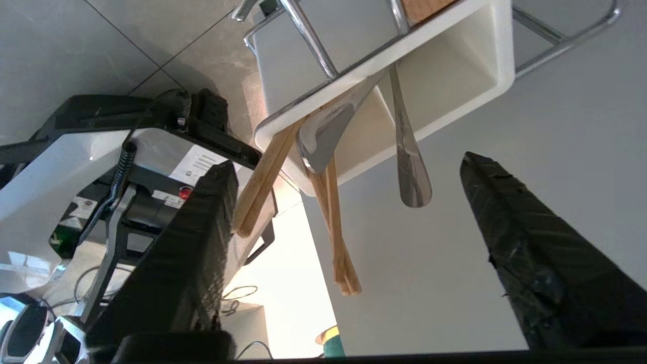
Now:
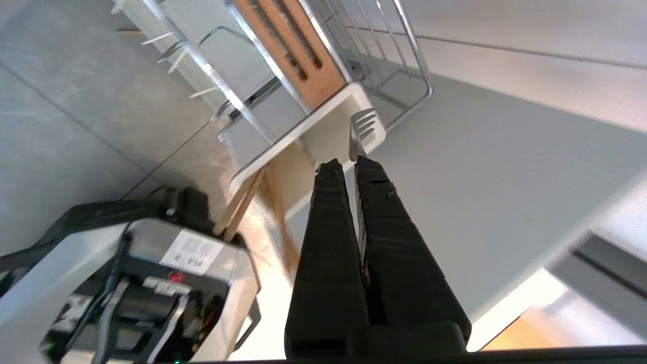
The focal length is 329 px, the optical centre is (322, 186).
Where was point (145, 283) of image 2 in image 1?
[154, 194]
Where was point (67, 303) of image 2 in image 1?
[74, 202]
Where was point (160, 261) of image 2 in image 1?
[170, 174]
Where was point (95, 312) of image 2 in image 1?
[105, 213]
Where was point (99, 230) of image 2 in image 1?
[99, 133]
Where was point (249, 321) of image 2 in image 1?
[262, 241]
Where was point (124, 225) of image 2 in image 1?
[127, 132]
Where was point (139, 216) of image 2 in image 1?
[145, 122]
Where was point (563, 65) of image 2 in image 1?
out of view
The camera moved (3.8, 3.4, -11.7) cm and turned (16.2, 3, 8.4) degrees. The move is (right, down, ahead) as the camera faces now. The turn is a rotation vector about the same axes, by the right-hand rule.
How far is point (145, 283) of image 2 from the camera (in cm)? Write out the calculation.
In image 1: (154, 194)
Lens distortion: small
With the camera's turn undone = (154, 194) rotated by (-16.2, -3, -8.4) degrees = (131, 321)
Parallax in y = 321 − 283 = 38 px
Pixels from centre = 321 − 186 = 135 px
Depth = (focal length × move down − pixels from centre × move ahead) / parallax = (329 × 3.4 − 135 × (-11.7)) / 38 = (1118.6 − (-1579.5)) / 38 = 2698.1 / 38 = 71.0 cm
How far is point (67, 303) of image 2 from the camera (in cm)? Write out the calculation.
In image 1: (74, 202)
Lens distortion: small
With the camera's turn undone = (74, 202) rotated by (-16.2, -3, -8.4) degrees = (38, 345)
Parallax in y = 345 − 303 = 42 px
Pixels from centre = 345 − 186 = 159 px
Depth = (focal length × move down − pixels from centre × move ahead) / parallax = (329 × 3.4 − 159 × (-11.7)) / 42 = (1118.6 − (-1860.3)) / 42 = 2978.9 / 42 = 70.9 cm
